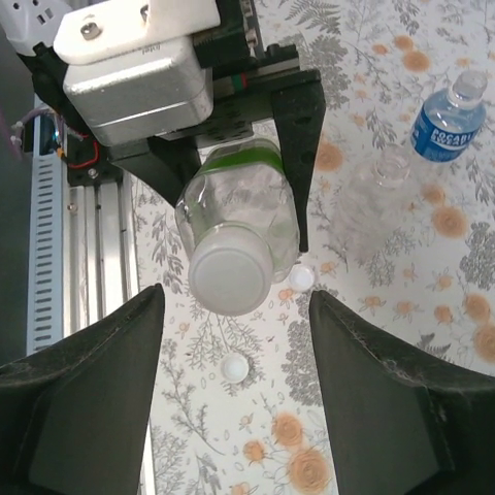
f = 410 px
(1) If a photographer sorted just the cap at (231, 270) and the blue bottle at (451, 118) into near and far layers, would the blue bottle at (451, 118) go in the background or the foreground?
Solution: The background.
(2) From the viewpoint of someone looking back toward the camera, is the cap at (231, 270) right of the blue bottle at (451, 118)?
Solution: Yes.
(3) Which way would a fan aimed from the blue bottle at (451, 118) at the cap at (231, 270) push the air, right or left as seen by the camera?
Solution: Left.
(4) Adding atmospheric haze in post, where far objects fade toward gray, which of the cap at (231, 270) or the blue bottle at (451, 118) would fade more toward gray?
Solution: The blue bottle.
